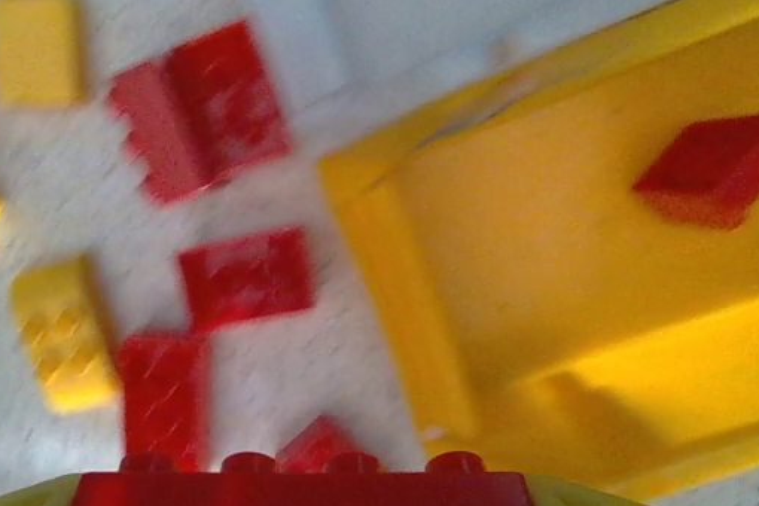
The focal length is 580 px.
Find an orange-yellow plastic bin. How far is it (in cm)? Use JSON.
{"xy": [579, 337], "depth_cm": 22.6}
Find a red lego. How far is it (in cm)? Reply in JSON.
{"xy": [704, 180], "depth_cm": 17.5}
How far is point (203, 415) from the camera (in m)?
0.23
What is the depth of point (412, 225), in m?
0.22
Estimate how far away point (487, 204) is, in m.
0.22
